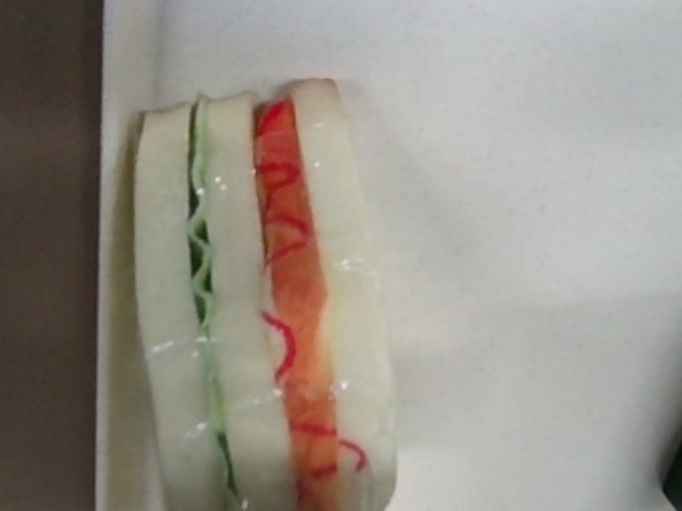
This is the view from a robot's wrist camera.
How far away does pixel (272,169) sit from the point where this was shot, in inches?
6.6 in
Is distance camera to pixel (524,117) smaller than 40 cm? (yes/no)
yes
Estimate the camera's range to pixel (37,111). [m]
0.185 m
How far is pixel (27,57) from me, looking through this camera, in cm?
18.1 cm
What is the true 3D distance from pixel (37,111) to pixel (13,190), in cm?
2.1 cm
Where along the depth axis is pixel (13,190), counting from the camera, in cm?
19.1 cm
